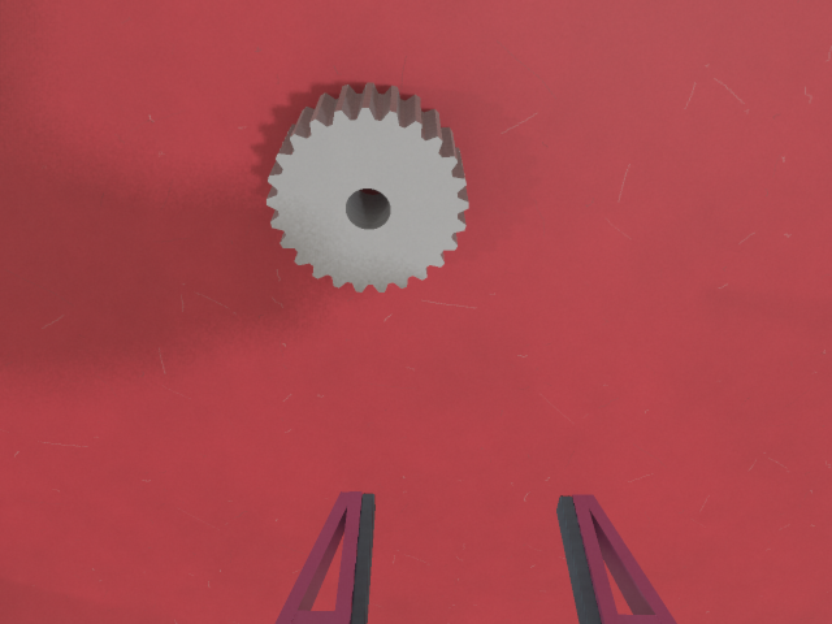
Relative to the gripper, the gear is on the left.
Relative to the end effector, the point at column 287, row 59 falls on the left.
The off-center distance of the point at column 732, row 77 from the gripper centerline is 7.6 centimeters right.
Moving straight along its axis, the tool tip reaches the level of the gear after 7.7 centimeters.
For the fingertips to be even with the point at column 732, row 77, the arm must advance 10.1 centimeters.
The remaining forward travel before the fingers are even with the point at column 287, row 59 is 9.9 centimeters.
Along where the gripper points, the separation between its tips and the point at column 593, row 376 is 9.8 centimeters.
